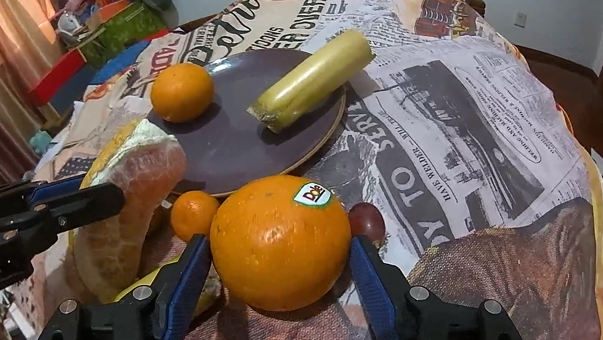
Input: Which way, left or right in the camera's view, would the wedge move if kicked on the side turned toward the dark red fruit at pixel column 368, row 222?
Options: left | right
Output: left
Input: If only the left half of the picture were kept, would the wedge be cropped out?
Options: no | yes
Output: no
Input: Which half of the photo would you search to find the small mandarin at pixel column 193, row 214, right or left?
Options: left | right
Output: left
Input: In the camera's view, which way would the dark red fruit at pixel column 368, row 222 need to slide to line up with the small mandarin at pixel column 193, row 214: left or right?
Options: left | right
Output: left
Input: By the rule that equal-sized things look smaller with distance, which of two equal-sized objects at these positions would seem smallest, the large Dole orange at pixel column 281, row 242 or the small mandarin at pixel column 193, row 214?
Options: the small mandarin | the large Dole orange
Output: the small mandarin
